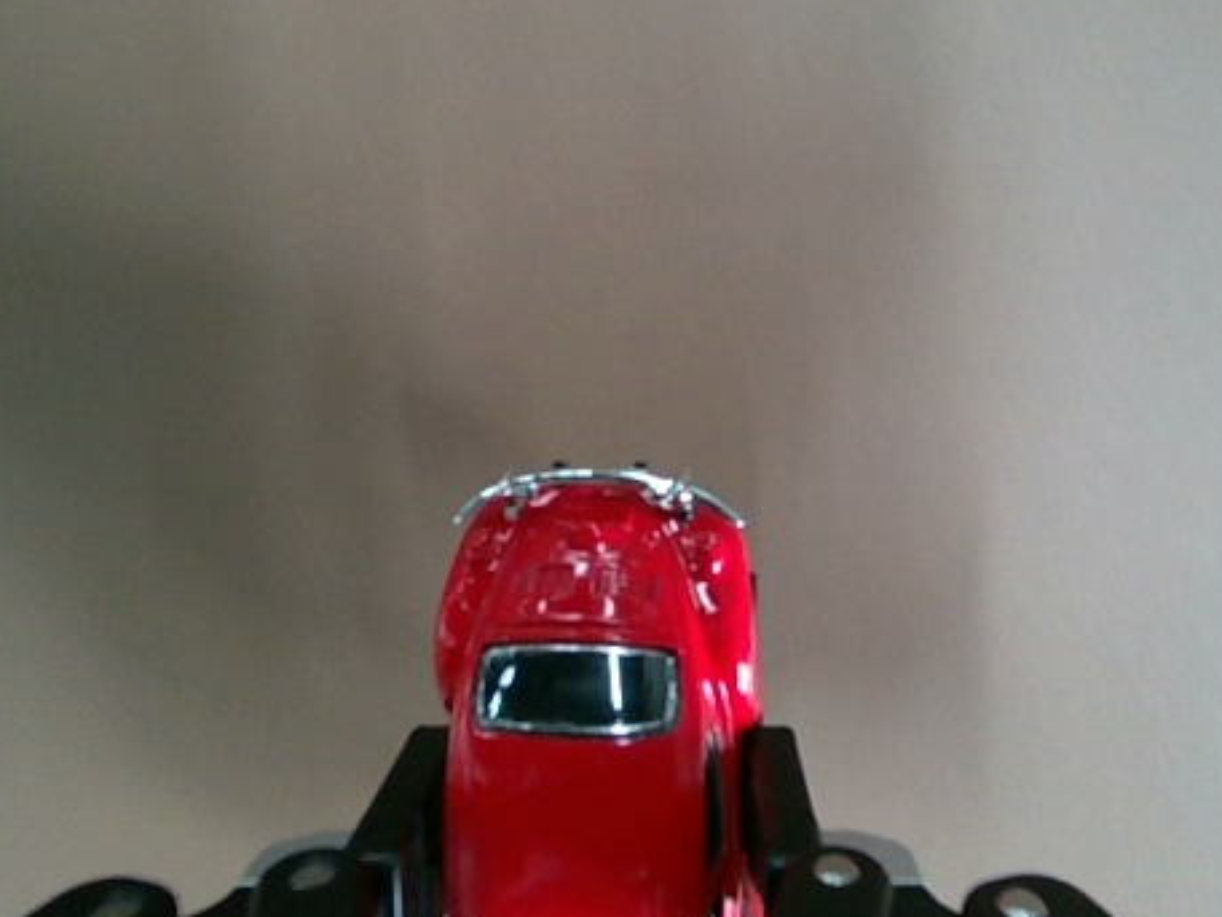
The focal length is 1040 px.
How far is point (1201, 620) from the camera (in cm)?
16.7
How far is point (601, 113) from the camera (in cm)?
16.4
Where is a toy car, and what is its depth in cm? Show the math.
Position in the image: (598, 618)
Endpoints: (451, 742), (740, 742)
Size in pixels = 740 - 451 = 289 px
Physical size: about 3.8 cm
Distance from the camera = focal length * physical size / size in pixels = 1040 * 3.8 / 289 = 13.7 cm
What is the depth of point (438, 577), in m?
0.184
